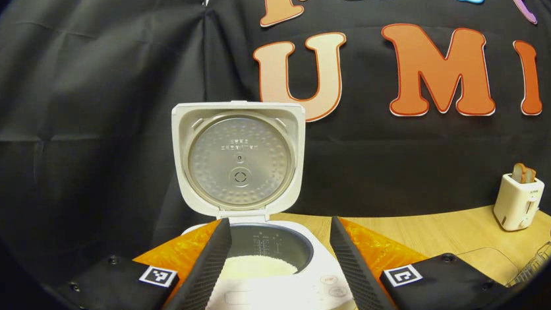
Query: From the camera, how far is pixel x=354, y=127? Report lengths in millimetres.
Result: Roughly 611 mm from the viewpoint.
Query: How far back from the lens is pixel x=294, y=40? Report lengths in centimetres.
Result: Estimated at 65.2 cm.
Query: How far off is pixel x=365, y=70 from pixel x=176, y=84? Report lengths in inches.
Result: Close to 30.1 in.
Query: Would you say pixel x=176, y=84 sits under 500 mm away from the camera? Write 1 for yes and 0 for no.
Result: 0
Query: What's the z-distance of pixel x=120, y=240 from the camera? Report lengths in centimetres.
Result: It's 55.8 cm away.
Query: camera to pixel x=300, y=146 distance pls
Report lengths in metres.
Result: Pixel x=300, y=146 sits about 0.403 m away.
